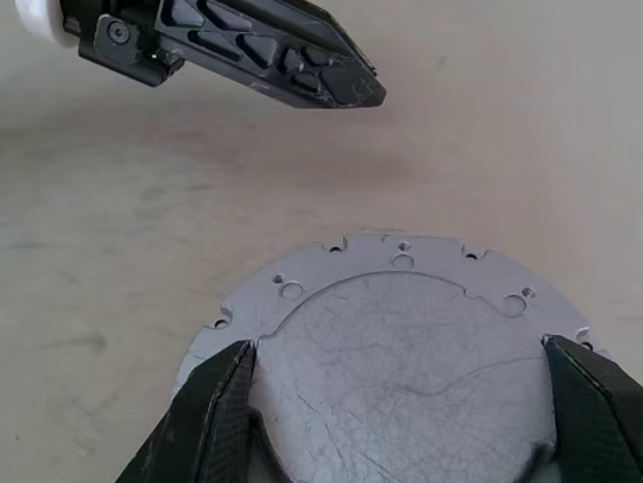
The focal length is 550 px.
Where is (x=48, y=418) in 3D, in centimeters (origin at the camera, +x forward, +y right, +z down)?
(14.9, -7.5, 4.8)

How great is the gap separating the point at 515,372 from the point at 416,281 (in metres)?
0.027

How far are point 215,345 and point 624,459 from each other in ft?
0.237

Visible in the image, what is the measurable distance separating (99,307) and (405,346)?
0.373 feet

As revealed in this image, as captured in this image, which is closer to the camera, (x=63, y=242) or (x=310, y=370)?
(x=310, y=370)

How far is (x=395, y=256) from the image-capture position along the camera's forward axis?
12.0cm

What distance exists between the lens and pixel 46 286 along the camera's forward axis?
0.184m

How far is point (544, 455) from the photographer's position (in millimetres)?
89

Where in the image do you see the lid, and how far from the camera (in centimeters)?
(402,418), 9.3 centimeters

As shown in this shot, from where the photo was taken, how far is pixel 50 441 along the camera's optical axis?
5.64 inches

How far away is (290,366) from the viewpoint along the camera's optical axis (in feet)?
0.332

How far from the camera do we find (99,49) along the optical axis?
17.1 centimetres

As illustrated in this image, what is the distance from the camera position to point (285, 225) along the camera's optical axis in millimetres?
195

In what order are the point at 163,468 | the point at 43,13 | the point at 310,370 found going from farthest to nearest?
1. the point at 43,13
2. the point at 310,370
3. the point at 163,468

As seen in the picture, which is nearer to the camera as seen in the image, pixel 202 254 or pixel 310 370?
pixel 310 370

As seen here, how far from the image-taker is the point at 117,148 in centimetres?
22.9

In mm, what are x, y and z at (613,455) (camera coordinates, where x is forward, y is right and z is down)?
(72, 40, 29)

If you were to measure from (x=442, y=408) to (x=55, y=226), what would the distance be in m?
0.165
